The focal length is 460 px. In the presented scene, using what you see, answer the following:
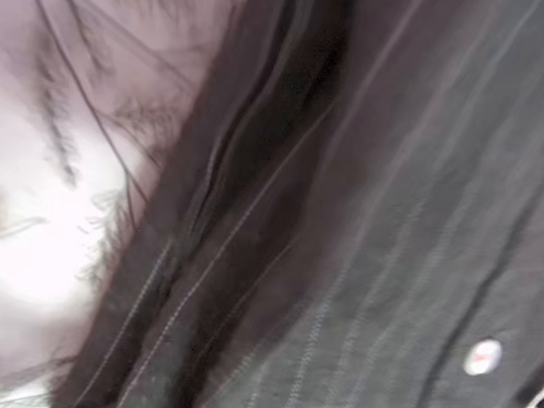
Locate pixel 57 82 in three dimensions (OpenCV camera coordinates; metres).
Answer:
(-0.036, -0.018, 0.083)

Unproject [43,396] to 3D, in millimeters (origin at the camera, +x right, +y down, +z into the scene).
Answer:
(-54, 43, 104)

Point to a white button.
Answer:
[483,355]

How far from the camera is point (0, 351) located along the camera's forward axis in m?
0.094

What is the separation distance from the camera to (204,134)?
0.100m

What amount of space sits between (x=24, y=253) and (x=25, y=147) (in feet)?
0.065

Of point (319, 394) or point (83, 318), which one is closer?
point (83, 318)

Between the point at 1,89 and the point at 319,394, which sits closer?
the point at 1,89

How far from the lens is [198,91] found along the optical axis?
0.096 metres

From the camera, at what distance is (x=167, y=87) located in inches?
3.67

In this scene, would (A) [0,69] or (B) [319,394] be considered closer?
(A) [0,69]

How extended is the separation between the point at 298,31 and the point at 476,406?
0.175m

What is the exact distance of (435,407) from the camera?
0.562 feet

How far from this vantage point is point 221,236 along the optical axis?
4.22 inches

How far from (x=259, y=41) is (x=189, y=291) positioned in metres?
0.054

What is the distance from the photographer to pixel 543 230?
14.3cm

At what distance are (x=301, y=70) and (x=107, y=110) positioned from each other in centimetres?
4.0

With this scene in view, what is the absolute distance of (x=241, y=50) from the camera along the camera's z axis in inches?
3.84
